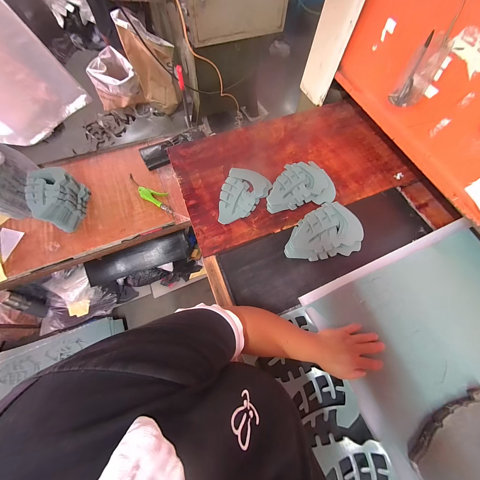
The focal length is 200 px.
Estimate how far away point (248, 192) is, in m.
0.598
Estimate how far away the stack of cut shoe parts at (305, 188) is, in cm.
61.9
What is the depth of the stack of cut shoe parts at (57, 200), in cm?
72.2
